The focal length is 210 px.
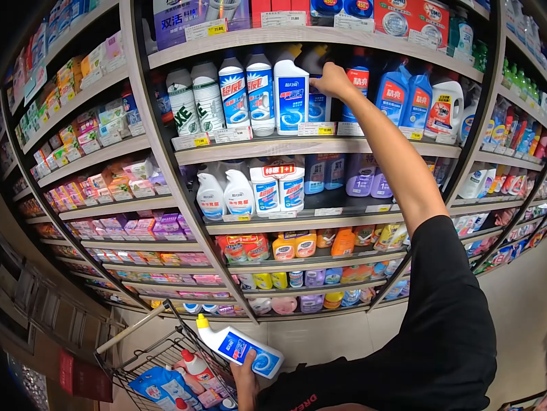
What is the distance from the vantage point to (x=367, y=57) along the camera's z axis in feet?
1.77

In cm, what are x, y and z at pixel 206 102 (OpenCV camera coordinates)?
(-17.2, -25.6, 46.7)

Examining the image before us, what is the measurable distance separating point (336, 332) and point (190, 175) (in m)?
1.47

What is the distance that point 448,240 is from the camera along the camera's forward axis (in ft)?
0.64

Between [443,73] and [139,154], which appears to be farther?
[139,154]

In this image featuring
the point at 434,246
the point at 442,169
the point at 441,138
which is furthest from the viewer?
the point at 442,169

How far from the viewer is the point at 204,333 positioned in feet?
1.35

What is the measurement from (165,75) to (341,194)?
72.3 centimetres

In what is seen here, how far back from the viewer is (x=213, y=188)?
651 mm

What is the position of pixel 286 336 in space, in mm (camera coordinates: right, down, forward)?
(81, 991, 1384)

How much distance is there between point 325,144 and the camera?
488mm

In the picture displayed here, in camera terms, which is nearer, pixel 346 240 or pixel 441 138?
pixel 441 138

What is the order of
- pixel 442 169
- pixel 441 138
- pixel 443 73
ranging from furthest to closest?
pixel 442 169, pixel 441 138, pixel 443 73

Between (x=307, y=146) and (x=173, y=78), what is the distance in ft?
1.29

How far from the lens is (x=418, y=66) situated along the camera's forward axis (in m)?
0.36

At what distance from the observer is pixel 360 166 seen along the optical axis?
0.68 m

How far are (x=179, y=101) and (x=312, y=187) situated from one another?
542 millimetres

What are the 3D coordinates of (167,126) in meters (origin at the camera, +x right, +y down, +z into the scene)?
(-0.292, -0.213, 0.491)

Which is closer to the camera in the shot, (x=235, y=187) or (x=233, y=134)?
(x=233, y=134)

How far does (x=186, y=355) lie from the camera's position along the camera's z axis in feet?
2.10

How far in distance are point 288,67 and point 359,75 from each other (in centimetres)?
17.2

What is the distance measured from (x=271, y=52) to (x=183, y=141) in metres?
0.32

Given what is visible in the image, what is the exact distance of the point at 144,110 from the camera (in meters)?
0.36
